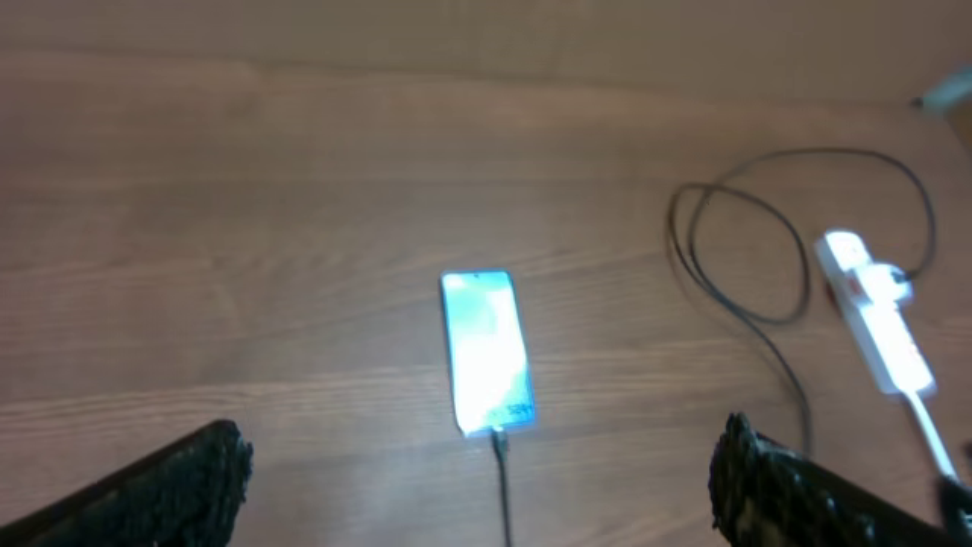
**Question:** How big is the sideways gap from the hand to the phone at <494, 404>, and which way? [millimeters] Count right as positive.
**Answer:** 7

**Question:** How far is the phone at <494, 404> beyond where the jaws currently end, along the gripper axis? [millimeters]
**Answer:** 300

